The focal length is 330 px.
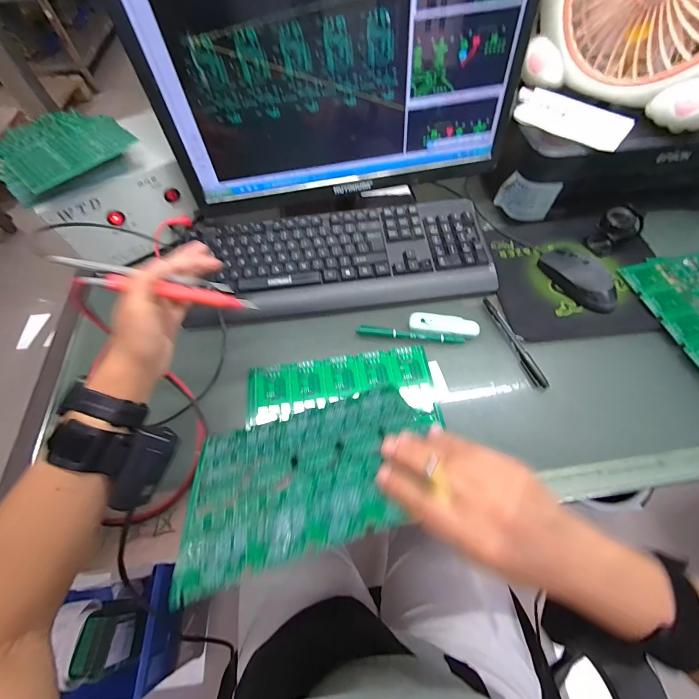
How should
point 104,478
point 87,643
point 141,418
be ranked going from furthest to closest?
point 87,643 → point 141,418 → point 104,478

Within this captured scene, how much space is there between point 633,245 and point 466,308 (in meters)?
0.296

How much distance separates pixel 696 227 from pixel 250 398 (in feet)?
2.423

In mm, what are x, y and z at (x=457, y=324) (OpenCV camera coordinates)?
(140, -32, 427)

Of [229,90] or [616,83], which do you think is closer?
[229,90]

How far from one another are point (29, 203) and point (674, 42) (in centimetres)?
77.9

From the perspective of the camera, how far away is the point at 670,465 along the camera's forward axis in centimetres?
34.9

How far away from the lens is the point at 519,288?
1.539 ft

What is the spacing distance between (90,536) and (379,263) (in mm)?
422

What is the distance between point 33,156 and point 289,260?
0.321 metres

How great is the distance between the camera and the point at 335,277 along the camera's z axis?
0.455 m

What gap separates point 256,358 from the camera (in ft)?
1.423

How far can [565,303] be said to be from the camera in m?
0.456

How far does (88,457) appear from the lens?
0.272 meters

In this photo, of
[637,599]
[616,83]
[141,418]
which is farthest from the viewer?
[616,83]

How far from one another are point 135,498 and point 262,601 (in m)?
0.305

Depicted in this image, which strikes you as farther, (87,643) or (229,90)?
(87,643)

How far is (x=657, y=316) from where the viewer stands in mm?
434

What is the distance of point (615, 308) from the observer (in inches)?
17.45

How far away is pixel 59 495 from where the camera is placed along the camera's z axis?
0.257m

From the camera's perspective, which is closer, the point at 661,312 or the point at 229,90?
the point at 229,90

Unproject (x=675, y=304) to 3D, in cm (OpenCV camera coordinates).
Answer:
(43.3, -5.9, 43.9)

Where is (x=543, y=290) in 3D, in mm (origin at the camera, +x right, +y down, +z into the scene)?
(275, -84, 469)
